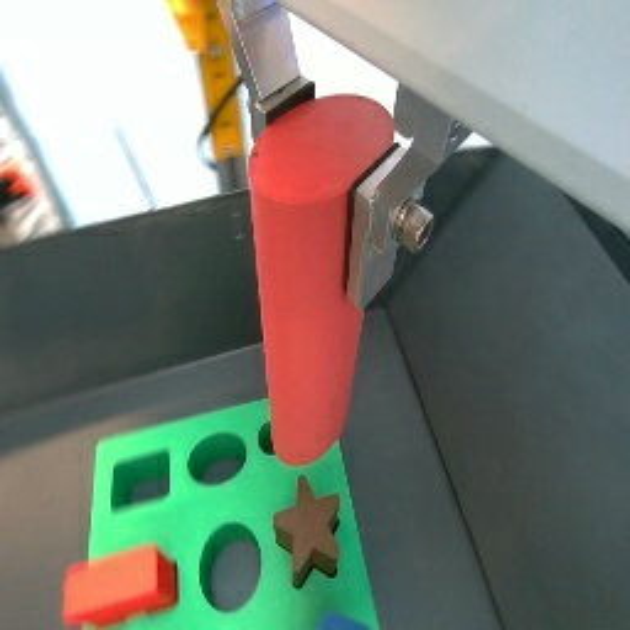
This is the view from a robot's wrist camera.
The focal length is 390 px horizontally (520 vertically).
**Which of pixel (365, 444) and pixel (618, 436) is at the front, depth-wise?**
pixel (618, 436)

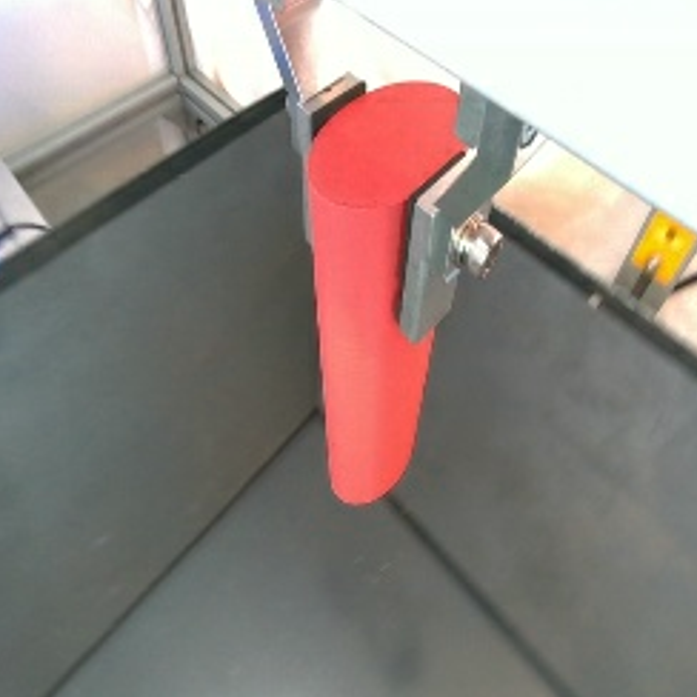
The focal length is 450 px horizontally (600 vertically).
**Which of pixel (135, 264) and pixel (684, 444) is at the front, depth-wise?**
pixel (684, 444)

